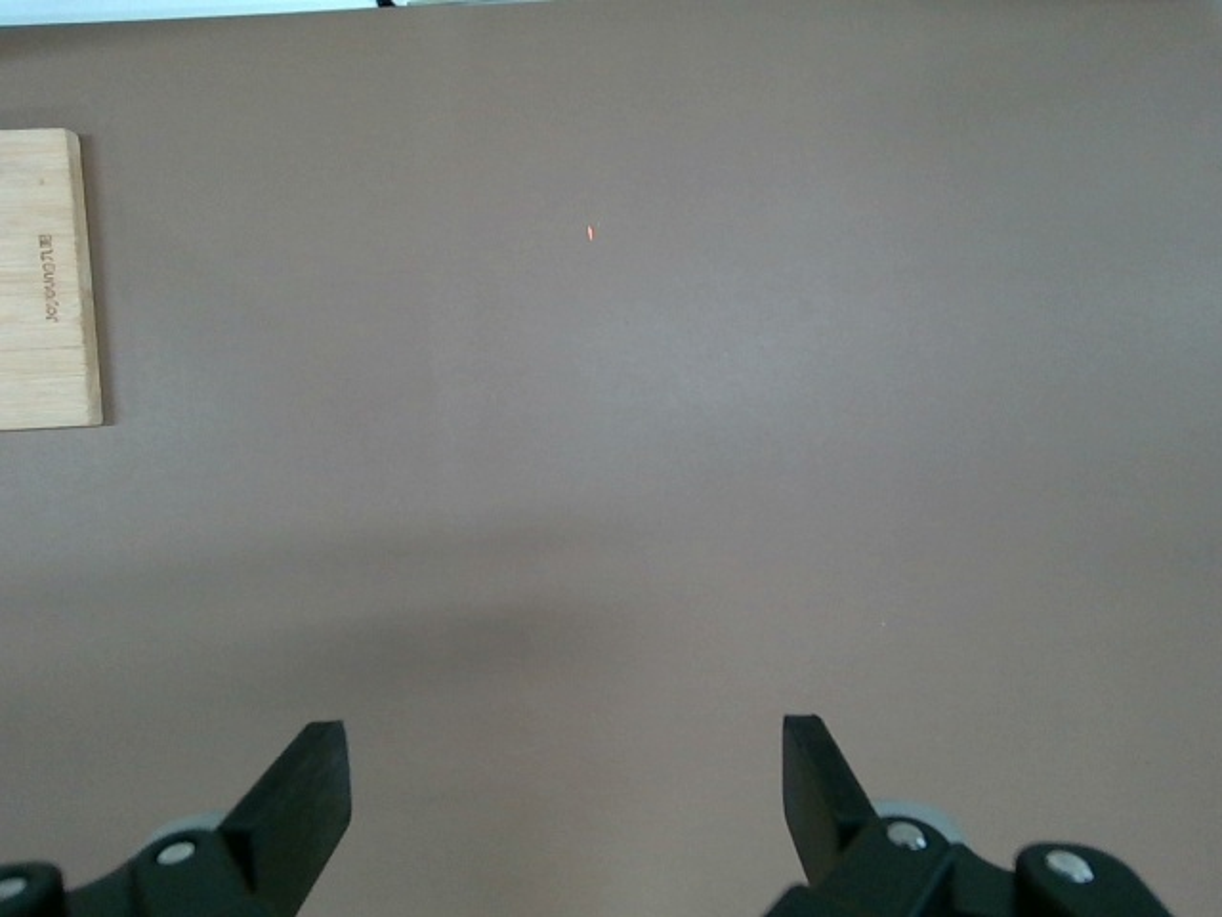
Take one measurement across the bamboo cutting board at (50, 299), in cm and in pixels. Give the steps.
Real size ~ 23.6 cm
Edges: (50, 130), (50, 426)
Apparent size = 426 - 130 = 296 px
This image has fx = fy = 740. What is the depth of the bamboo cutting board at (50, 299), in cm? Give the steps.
Depth = focal length * real size / apparent size = 740 * 23.6 / 296 = 59.0 cm
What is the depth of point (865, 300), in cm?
61.8
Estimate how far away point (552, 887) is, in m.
0.640
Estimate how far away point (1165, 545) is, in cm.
63.2
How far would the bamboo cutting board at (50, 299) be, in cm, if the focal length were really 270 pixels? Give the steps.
Depth = focal length * real size / apparent size = 270 * 23.6 / 296 = 21.5 cm
